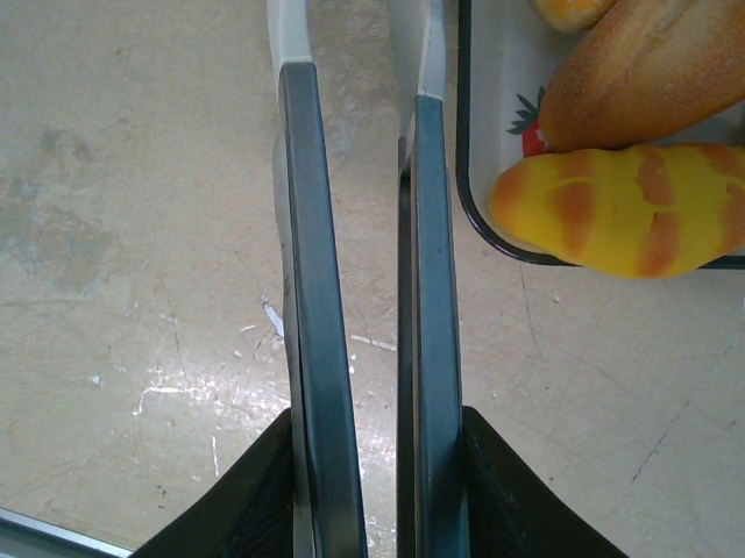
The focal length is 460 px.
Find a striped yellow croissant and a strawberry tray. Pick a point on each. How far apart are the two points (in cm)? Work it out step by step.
Striped yellow croissant: pixel (640, 209), depth ≈ 18.1 cm
Strawberry tray: pixel (510, 52), depth ≈ 22.3 cm
Difference in the image plane ≈ 9.2 cm
Depth difference = 22.3 - 18.1 = 4.2 cm
Total distance = sqrt(difference in the image plane^2 + depth difference^2) = sqrt(9.2^2 + 4.2^2) = 10.1 cm
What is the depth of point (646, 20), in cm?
18.1
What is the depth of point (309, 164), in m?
0.09
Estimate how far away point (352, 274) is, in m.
0.24
